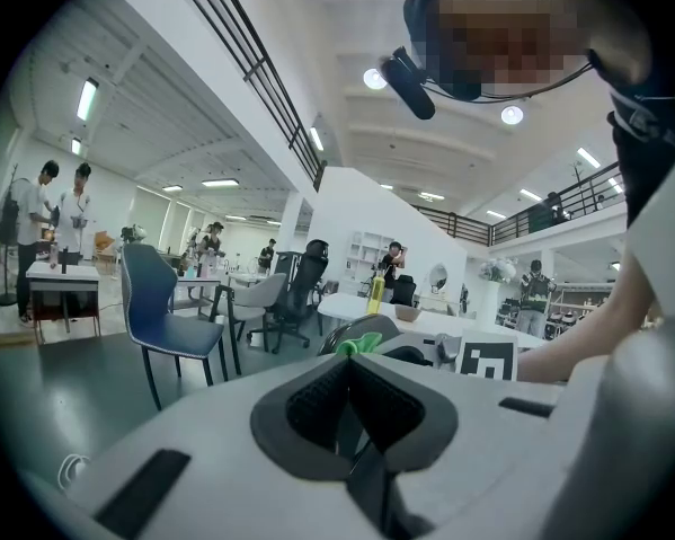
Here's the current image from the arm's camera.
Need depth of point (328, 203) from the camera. 3.78 m.
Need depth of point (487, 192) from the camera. 5.08 m.
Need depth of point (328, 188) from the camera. 3.83 m.
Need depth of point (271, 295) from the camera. 1.17 m.
